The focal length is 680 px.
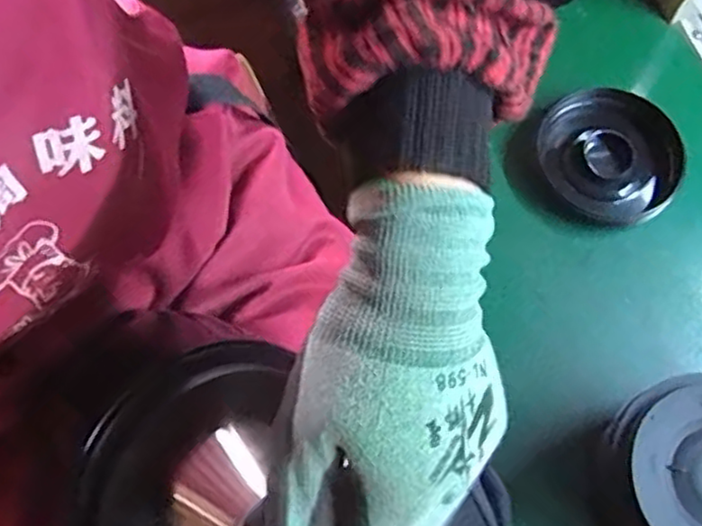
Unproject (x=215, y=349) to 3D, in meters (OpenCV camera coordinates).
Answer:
(-0.062, 0.040, 0.323)

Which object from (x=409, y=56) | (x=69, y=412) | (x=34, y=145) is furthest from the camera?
(x=69, y=412)

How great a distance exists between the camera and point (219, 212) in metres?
0.434

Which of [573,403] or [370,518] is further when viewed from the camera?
[573,403]

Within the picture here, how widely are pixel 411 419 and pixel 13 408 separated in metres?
0.274

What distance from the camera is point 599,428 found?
482mm

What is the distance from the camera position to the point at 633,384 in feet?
1.619

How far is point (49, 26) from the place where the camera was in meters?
0.235

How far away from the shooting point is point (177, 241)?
1.349 ft

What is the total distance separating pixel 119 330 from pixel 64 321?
0.029m

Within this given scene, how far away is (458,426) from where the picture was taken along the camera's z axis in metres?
0.247

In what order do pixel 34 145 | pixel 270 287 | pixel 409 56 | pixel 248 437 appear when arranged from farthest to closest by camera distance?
pixel 270 287
pixel 248 437
pixel 34 145
pixel 409 56

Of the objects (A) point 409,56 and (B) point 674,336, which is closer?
(A) point 409,56

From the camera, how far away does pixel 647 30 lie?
1.957 feet

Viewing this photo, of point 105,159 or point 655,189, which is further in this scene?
point 655,189

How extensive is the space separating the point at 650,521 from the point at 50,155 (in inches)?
14.17

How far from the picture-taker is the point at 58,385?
403 mm

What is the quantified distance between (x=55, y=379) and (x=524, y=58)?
310 mm

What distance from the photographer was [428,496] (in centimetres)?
23.7

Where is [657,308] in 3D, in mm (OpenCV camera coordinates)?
(240, 36, 516)

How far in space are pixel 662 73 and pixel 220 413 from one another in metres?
0.495

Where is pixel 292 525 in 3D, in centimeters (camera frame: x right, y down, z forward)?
(-1.9, 8.9, 23.9)

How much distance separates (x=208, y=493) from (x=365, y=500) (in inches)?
3.42
